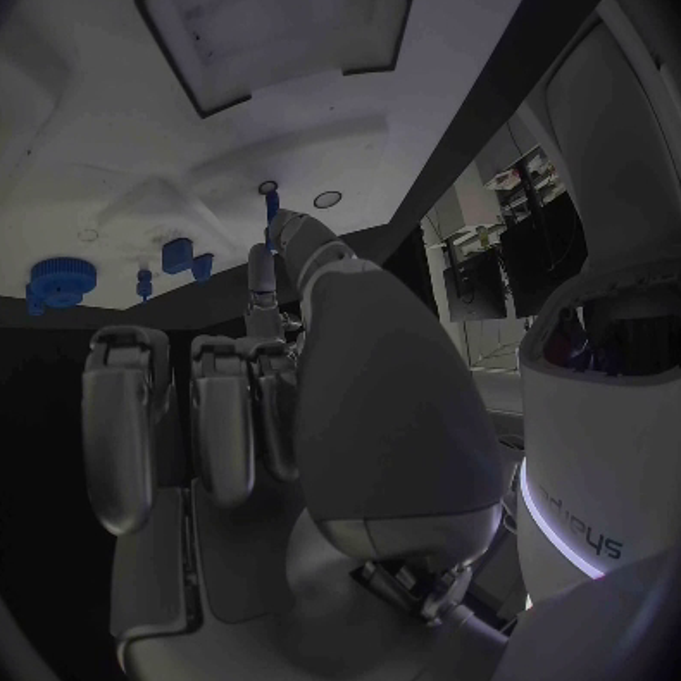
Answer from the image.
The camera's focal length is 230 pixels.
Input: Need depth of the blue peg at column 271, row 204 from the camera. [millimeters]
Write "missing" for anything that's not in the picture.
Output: 118mm
